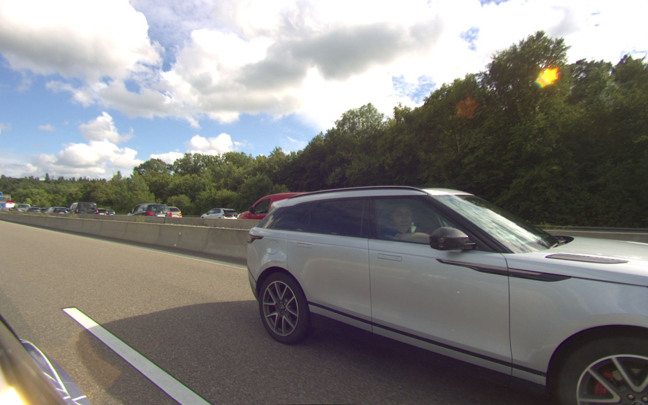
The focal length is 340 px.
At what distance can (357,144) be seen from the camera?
182 feet

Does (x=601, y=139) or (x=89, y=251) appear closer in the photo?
(x=89, y=251)

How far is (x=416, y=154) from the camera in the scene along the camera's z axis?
42.4m

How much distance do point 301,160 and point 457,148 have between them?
27043mm

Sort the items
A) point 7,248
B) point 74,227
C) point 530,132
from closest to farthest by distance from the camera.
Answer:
point 7,248 < point 74,227 < point 530,132

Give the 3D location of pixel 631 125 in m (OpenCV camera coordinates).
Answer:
(31.86, -7.50, 34.36)

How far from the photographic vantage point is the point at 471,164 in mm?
38288

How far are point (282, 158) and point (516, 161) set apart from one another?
138 ft

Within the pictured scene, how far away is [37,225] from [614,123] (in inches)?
2115

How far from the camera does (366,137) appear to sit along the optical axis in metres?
50.5

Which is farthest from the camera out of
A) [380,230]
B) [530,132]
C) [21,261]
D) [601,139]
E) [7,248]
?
[601,139]

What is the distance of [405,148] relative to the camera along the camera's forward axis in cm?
4169

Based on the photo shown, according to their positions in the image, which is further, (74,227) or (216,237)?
(74,227)

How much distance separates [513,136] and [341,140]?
26.3 meters

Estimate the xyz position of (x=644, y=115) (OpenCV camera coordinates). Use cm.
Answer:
(3357, -859, 3472)

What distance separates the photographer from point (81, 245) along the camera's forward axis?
1381 centimetres

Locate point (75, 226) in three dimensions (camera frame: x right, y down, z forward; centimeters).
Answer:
(-1526, 151, 2106)

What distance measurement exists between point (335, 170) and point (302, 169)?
1073cm

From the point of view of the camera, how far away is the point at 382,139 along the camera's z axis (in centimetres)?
4572

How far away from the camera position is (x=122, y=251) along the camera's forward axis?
1184 centimetres

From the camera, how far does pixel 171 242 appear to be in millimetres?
12132

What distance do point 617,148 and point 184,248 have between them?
41137 millimetres

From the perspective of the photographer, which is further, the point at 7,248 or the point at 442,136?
the point at 442,136
